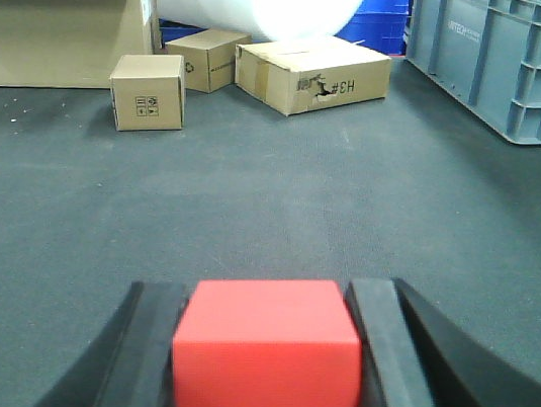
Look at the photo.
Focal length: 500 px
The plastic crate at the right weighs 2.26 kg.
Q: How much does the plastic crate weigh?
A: 2.26 kg
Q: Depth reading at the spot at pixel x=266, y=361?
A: 0.090 meters
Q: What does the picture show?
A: A gripper with a red object between its fingers faces cardboard boxes and a plastic crate across a dark surface.
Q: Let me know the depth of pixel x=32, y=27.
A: 0.984 meters
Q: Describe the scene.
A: A red, blocky object sits between dark gripper fingers at the bottom of the view, above a dark grey surface. Cardboard boxes stand at the back, with a white rounded object and something blue behind them. A grey-blue plastic crate is at the right.
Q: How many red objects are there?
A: There is one red object.
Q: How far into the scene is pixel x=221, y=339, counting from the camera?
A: 0.088 meters
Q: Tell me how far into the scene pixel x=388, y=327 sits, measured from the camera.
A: 0.094 meters
